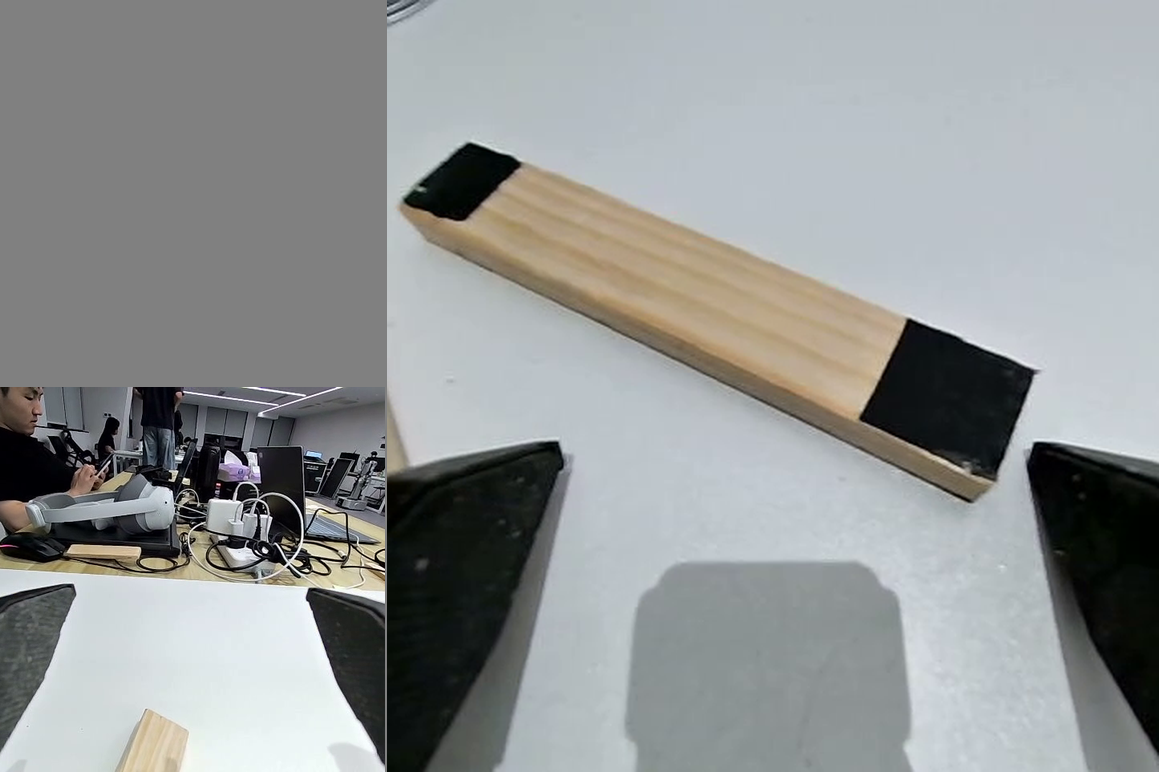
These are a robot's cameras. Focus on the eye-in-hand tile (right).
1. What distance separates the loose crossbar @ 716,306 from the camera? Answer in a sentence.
The depth is 10.6 centimeters.
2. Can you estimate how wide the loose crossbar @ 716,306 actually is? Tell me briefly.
2.8 centimeters, roughly.
